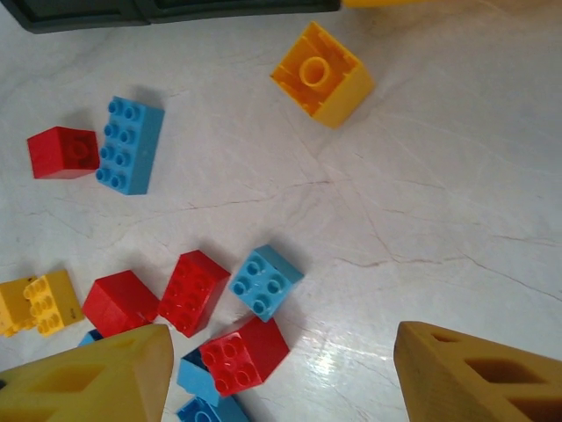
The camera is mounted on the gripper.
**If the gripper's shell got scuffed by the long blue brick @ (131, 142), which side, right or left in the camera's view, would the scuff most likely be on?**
left

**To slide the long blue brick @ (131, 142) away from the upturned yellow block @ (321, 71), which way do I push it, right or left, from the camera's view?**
left

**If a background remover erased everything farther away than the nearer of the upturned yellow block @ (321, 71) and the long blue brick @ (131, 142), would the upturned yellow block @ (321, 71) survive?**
yes

